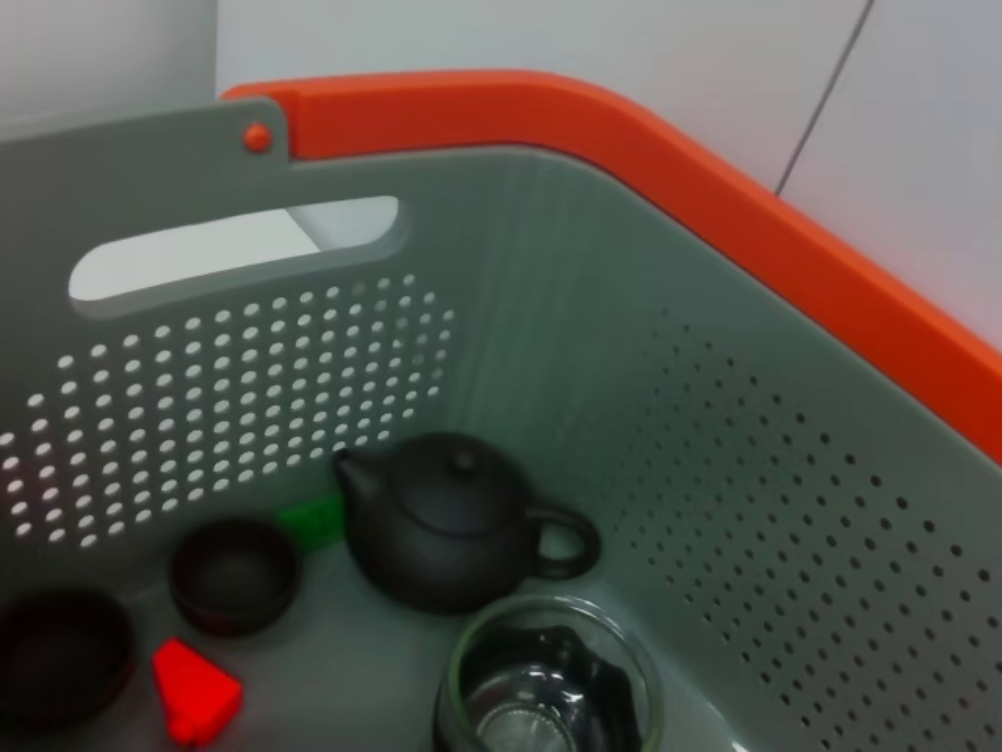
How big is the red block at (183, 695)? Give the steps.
Real size ≈ 2.9 cm
Endpoints: (155, 676), (226, 724)
Size in pixels = √((226 − 155)² + (724 − 676)²) = 86 px
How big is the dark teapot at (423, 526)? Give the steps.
Real size ≈ 8.2 cm
Endpoints: (347, 541), (547, 503)
Size in pixels = √((547 − 347)² + (541 − 503)²) = 204 px
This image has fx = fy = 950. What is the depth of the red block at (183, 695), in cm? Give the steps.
Depth = focal length × real size / size in pixels = 950 × 2.9 / 86 = 32.0 cm
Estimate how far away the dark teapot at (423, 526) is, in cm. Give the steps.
Depth = focal length × real size / size in pixels = 950 × 8.2 / 204 = 38.2 cm
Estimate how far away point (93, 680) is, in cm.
32.0
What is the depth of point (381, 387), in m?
0.38
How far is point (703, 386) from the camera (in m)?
0.34
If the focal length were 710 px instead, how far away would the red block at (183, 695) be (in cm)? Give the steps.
Depth = focal length × real size / size in pixels = 710 × 2.9 / 86 = 23.9 cm
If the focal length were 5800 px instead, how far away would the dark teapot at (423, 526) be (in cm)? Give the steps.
Depth = focal length × real size / size in pixels = 5800 × 8.2 / 204 = 233.1 cm
